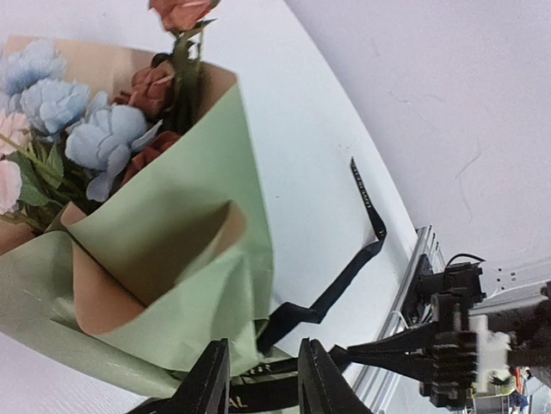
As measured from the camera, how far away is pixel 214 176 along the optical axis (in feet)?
0.519

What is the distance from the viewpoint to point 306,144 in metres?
0.450

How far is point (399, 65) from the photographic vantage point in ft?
1.786

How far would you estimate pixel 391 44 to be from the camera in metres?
0.532

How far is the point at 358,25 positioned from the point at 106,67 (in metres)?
0.565

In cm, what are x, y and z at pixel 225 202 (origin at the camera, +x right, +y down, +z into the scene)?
(-2.4, 0.0, 16.8)

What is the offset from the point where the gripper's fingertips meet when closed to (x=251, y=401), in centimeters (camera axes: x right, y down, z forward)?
(-1.3, 10.7, 10.3)

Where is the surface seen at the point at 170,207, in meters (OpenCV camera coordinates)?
(-0.052, 0.003, 0.149)

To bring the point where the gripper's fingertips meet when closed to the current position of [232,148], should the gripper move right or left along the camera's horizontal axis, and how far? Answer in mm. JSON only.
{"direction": "left", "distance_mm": 21}

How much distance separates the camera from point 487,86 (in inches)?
17.68

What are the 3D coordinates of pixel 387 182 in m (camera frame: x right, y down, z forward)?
(0.267, -0.043, 0.616)

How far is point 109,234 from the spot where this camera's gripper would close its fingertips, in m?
0.101

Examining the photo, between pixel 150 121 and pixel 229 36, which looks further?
pixel 229 36

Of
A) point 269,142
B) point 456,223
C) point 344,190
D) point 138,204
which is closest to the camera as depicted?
point 138,204

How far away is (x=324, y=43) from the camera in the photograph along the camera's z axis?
61.8 centimetres

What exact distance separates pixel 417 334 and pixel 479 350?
8.4cm

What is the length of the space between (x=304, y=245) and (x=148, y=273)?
0.810 ft

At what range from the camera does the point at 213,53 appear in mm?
376

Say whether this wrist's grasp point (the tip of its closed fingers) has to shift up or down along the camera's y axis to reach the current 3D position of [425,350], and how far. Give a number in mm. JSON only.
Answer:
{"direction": "down", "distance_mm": 63}

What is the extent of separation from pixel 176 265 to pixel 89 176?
0.088m

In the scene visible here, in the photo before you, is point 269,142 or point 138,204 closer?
point 138,204

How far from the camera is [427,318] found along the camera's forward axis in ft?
1.683

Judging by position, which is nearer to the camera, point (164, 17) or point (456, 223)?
point (164, 17)

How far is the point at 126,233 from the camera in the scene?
0.143 metres

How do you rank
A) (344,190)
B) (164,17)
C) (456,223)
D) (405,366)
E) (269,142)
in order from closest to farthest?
(164,17) < (405,366) < (269,142) < (344,190) < (456,223)

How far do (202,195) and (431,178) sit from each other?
61.9 cm

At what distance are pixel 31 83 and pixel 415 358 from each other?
14.32 inches
